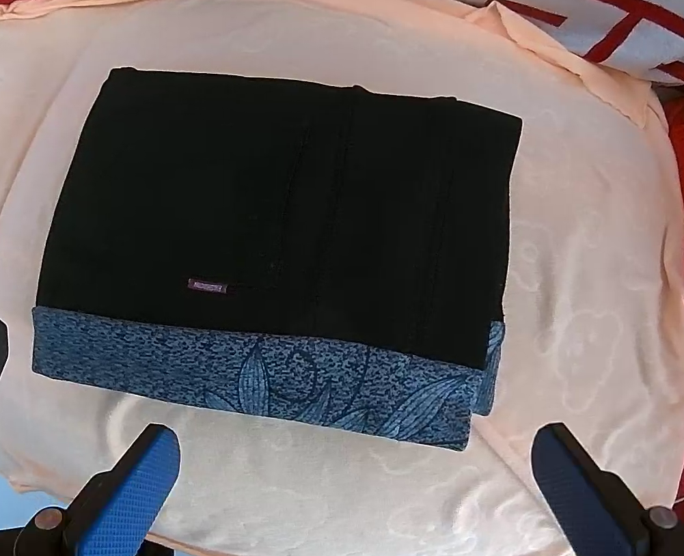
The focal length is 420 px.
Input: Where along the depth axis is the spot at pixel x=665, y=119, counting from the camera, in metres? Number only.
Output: 0.348
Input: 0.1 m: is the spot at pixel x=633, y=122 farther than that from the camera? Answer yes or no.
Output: Yes
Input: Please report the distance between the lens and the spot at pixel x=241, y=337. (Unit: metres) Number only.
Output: 0.218
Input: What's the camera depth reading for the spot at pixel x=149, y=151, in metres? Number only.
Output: 0.241
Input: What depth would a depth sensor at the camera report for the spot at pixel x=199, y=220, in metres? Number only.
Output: 0.233
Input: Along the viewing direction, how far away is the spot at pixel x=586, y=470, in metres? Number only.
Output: 0.074
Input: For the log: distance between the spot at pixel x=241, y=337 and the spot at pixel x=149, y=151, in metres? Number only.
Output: 0.135
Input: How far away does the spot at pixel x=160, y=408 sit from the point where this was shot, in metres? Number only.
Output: 0.258
